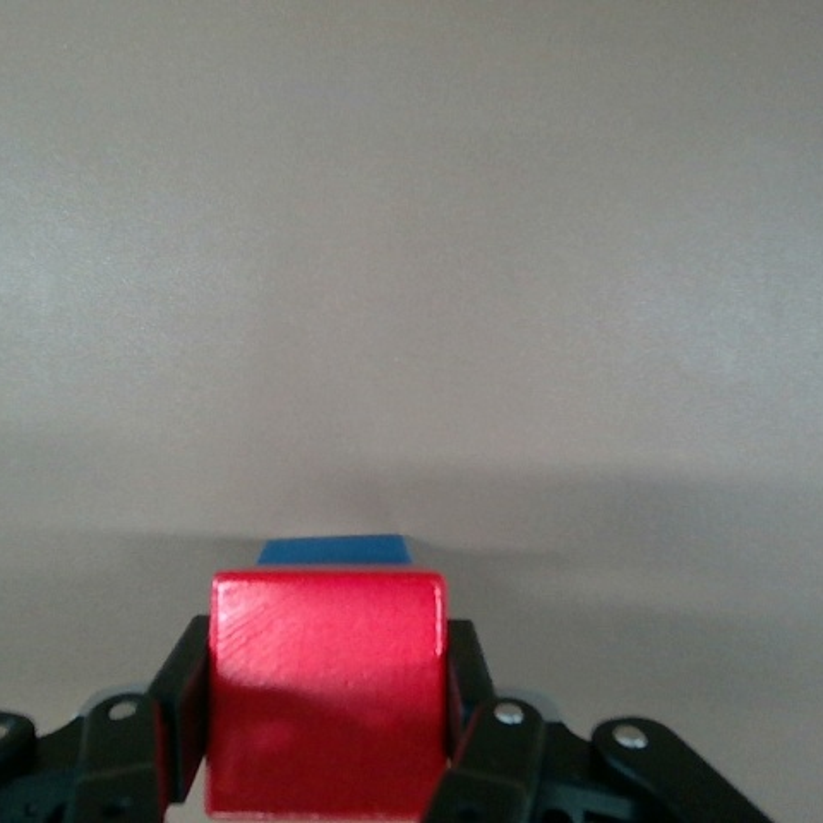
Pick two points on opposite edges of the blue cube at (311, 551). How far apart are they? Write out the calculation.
Physical size ≈ 5.2 cm
Endpoints: (259, 553), (408, 549)
Size in pixels = sqrt((408 - 259)^2 + (553 - 549)^2) = 149 px
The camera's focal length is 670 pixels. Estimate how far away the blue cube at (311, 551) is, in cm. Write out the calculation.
Distance from the camera = focal length * physical size / size in pixels = 670 * 5.2 / 149 = 23.4 cm
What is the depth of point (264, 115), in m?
0.231
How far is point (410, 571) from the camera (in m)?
0.146
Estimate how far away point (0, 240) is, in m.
0.229
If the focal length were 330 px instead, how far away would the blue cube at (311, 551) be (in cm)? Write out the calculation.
Distance from the camera = focal length * physical size / size in pixels = 330 * 5.2 / 149 = 11.5 cm
